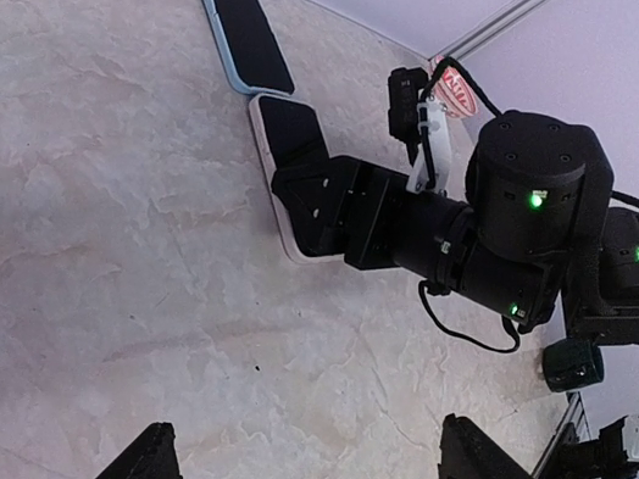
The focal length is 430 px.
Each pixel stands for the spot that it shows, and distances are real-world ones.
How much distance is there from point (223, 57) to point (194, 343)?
0.25 meters

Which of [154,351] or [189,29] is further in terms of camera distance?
[189,29]

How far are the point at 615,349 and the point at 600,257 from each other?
627 mm

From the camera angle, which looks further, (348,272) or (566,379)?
(566,379)

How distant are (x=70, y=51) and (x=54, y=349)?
0.677 feet

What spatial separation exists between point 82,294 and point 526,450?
1.790ft

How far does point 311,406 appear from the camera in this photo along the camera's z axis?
284 millimetres

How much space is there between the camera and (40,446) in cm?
16.0

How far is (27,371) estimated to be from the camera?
17.1cm

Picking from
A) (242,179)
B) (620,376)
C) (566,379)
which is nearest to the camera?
(242,179)

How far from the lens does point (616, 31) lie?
0.60m

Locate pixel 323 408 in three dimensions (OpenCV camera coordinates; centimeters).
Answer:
(0.4, 12.0, 29.0)

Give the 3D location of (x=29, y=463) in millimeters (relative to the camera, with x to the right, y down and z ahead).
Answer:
(-136, 108, 153)

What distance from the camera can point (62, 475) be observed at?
162mm

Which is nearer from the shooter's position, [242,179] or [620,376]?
[242,179]

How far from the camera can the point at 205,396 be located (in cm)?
23.5

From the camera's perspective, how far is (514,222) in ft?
0.68

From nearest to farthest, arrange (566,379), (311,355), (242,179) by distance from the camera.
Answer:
(311,355)
(242,179)
(566,379)

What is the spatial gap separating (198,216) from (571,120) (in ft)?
2.37

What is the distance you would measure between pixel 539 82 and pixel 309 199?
2.226 ft

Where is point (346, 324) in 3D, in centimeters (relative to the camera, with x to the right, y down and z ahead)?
(2.2, 6.8, 34.0)

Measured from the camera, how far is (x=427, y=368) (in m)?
0.39

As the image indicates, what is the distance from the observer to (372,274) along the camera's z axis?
0.39 metres
